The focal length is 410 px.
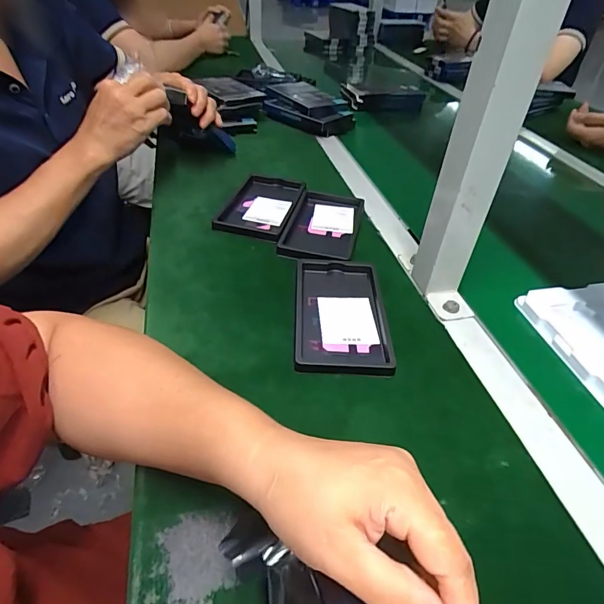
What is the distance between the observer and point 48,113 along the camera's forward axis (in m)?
0.62

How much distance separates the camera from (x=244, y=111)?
81.3 centimetres

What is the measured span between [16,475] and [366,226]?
0.47 metres

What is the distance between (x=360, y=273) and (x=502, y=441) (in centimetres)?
23.1

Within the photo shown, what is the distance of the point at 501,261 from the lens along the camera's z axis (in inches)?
21.32

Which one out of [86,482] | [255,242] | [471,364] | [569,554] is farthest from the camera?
[86,482]

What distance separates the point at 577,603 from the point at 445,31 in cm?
166.0

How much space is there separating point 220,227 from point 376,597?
1.459ft

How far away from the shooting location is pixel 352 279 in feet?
1.59

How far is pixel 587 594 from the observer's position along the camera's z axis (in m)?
0.26

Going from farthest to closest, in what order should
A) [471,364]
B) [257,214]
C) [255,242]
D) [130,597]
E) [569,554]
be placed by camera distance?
[257,214], [255,242], [471,364], [569,554], [130,597]

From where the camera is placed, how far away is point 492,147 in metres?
0.36

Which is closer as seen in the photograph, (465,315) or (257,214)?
(465,315)

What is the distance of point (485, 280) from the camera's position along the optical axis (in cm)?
53.3

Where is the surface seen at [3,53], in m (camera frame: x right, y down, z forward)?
(-0.411, -0.343, 0.570)

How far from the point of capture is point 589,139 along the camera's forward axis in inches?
34.45

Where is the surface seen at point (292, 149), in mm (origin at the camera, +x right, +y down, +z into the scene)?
(-18, -296, 802)

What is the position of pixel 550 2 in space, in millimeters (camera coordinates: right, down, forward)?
(181, -217, 301)

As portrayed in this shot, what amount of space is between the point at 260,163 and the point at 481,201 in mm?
452

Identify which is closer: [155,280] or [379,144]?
[155,280]

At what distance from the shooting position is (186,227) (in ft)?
1.79

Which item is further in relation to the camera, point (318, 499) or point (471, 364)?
point (471, 364)
